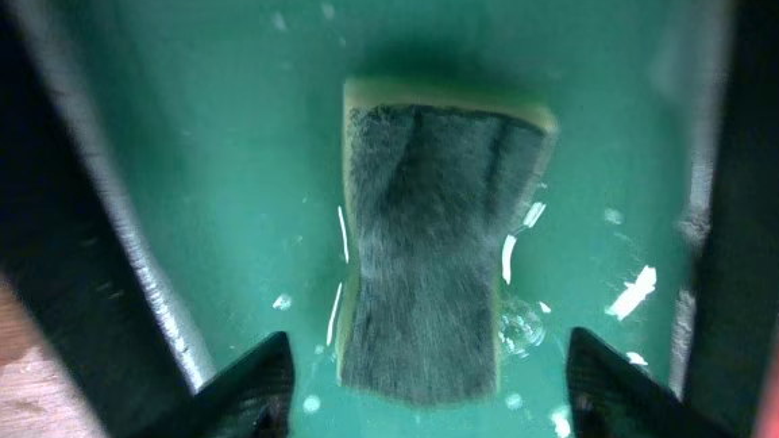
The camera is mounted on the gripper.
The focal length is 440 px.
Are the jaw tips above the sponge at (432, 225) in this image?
Nope.
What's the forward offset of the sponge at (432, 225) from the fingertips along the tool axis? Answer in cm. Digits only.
3
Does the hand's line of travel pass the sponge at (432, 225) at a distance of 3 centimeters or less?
Yep.
